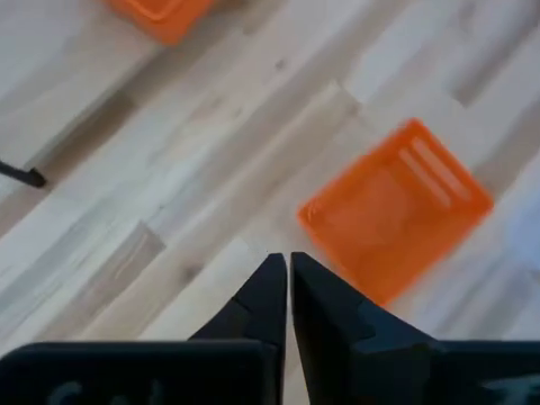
Question: Need to know the nearer one: the spot at x=396, y=69 or the spot at x=322, y=275. Use a full sentence.
Answer: Between the spot at x=396, y=69 and the spot at x=322, y=275, the lens is nearest to the spot at x=322, y=275.

Question: How far off is the spot at x=297, y=216 from whoever took this picture? Tell me briefly.
Answer: The spot at x=297, y=216 is at a depth of 38.2 cm.

Question: Work out how far the spot at x=34, y=261 is from the camera's viewpoint. Use a full sentence.
Answer: The distance between the lens and the spot at x=34, y=261 is 36.5 cm.

Question: Along the viewing direction, how far away is the spot at x=32, y=293? Tell me briefly.
Answer: The spot at x=32, y=293 sits 35.9 cm from the camera.

Question: How far from the camera would you say the spot at x=116, y=291 is? Use a full sentence.
Answer: By my estimate, the spot at x=116, y=291 is 36.4 cm from the camera.

Question: I need the actual distance from the spot at x=354, y=244 to the spot at x=297, y=216, not the on-screen one. Use a full sentence.
Answer: A straight line from the spot at x=354, y=244 to the spot at x=297, y=216 would be 6.8 cm long.

Question: Please tell me the depth of the spot at x=354, y=244 as seen from the camera. Use a full sentence.
Answer: By my estimate, the spot at x=354, y=244 is 38.7 cm from the camera.

Question: Work out how far the spot at x=116, y=291 is from the spot at x=32, y=293. Use a full sentence.
Answer: The 3D distance between the spot at x=116, y=291 and the spot at x=32, y=293 comes to 8.7 cm.

